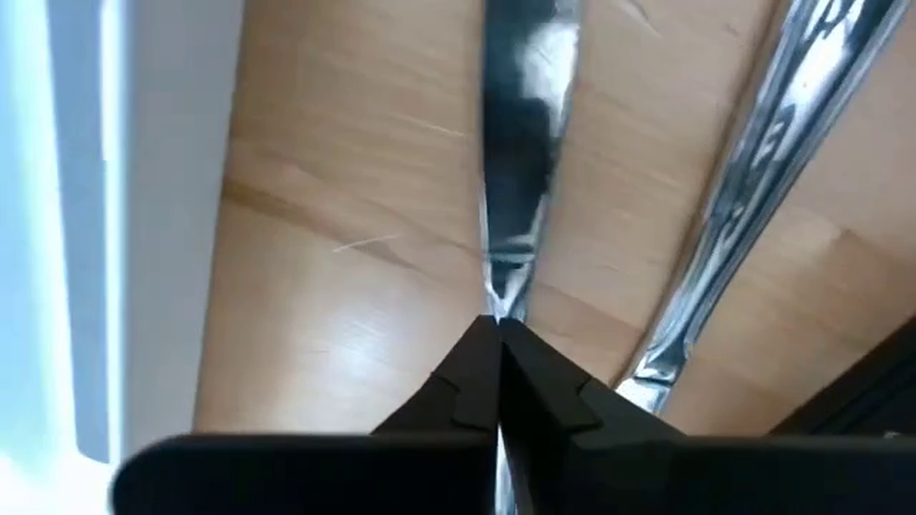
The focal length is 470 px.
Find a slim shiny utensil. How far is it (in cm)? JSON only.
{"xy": [530, 26], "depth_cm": 9.2}
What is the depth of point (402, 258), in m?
0.123
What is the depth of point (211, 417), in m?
0.161
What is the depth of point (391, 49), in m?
0.099
